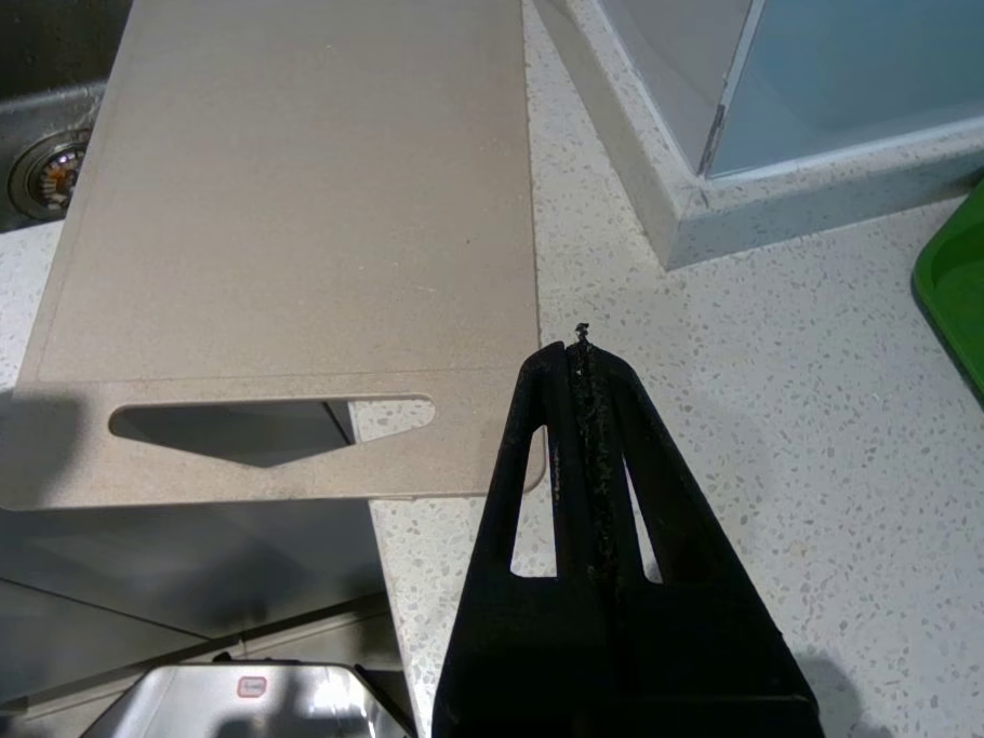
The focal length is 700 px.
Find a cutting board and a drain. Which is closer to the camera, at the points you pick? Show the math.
Cutting board: at (296, 255), depth ≈ 37.6 cm
Drain: at (47, 169), depth ≈ 67.2 cm
Compare the depths: 37.6 < 67.2
Answer: cutting board
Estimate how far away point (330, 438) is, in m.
0.345
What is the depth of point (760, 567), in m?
0.305
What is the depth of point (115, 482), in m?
0.310
